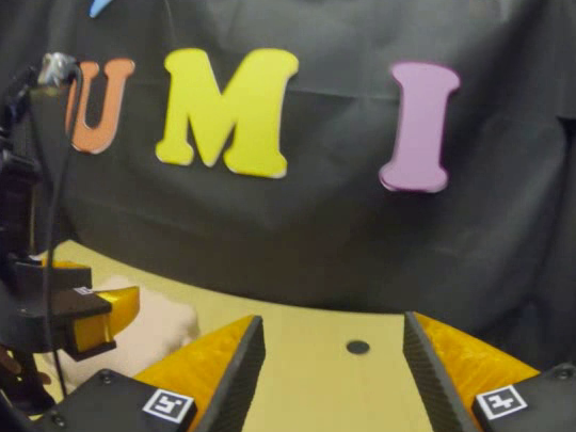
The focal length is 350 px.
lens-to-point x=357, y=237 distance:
86.2 centimeters.
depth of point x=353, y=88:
74.3 centimeters.
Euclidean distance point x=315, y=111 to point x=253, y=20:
31.1 centimeters.
